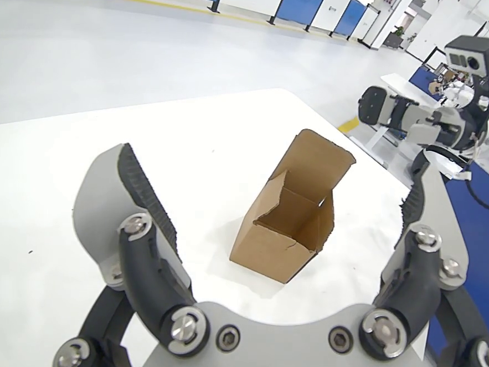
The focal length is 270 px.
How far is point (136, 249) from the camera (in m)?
0.070
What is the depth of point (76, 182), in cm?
31.1
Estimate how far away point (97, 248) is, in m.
0.076
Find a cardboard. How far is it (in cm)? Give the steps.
Pixel: (288, 223)
Edges: (260, 272), (334, 144)
Span in the image = sqrt((334 - 260)^2 + (272 - 144)^2) = 148 px
Actual span ≈ 18.4 cm
Distance from the camera = focal length * actual span / span in the image = 270 * 18.4 / 148 = 33.6 cm
